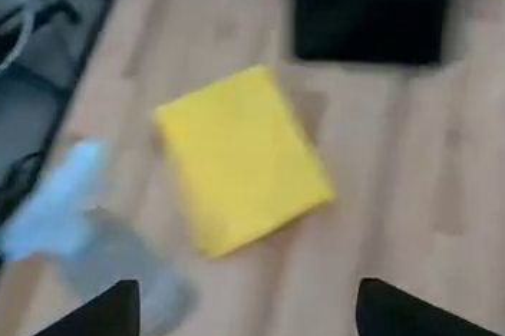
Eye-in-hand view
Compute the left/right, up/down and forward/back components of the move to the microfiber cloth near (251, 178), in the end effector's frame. right by 3.6 centimetres, then down by 7.8 centimetres, then forward by 39.8 centimetres
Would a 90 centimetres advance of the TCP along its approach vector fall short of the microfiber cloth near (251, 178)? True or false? false
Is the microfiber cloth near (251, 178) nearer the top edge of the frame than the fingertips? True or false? true
